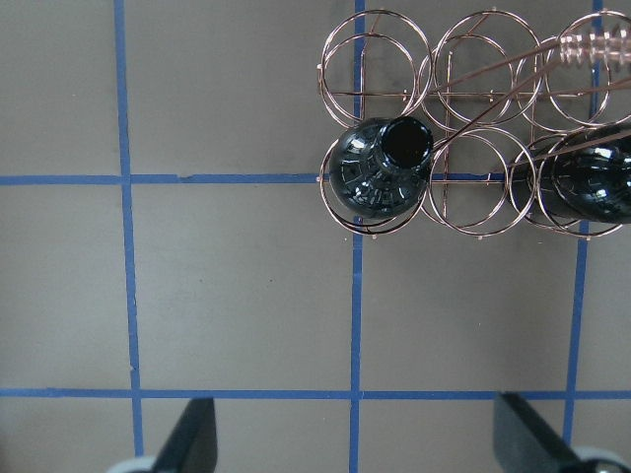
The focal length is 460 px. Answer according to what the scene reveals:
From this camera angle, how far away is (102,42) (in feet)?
1.512

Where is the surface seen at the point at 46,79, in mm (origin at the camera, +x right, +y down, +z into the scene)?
(-282, -159, 466)

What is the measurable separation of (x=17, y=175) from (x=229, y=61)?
10.05 inches

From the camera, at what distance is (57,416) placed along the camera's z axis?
1.686 feet

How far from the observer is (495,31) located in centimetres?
45.7

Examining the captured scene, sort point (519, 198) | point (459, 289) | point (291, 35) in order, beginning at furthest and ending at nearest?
point (459, 289), point (291, 35), point (519, 198)

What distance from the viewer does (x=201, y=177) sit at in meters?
0.478

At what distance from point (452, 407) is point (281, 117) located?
1.203 ft

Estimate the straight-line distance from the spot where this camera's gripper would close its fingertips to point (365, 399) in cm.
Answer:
37.1

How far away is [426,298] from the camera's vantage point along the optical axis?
0.491 m

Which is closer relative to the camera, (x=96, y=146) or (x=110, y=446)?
(x=96, y=146)

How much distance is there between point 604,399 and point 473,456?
15.9 cm

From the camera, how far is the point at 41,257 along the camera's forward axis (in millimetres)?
490

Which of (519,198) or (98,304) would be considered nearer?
(519,198)

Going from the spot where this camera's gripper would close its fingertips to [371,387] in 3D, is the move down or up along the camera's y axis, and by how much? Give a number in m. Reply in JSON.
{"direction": "down", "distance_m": 0.111}

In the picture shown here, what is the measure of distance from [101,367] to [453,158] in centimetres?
44.5

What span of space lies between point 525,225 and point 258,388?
0.339m

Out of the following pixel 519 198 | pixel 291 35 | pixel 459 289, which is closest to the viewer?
pixel 519 198

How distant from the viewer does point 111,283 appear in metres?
0.493

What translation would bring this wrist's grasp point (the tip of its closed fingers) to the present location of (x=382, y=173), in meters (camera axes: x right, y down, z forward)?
(0.027, -0.098, 0.127)

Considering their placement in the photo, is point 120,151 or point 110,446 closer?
point 120,151

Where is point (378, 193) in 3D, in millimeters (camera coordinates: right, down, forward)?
(38, -27, 303)

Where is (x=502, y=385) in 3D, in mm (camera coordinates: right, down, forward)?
(200, 168, 503)

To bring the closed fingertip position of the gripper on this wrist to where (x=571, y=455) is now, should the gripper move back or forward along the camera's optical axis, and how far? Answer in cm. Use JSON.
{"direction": "back", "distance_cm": 4.8}

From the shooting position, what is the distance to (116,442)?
1.697 ft

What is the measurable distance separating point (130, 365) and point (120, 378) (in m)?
0.020

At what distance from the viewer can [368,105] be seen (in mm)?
468
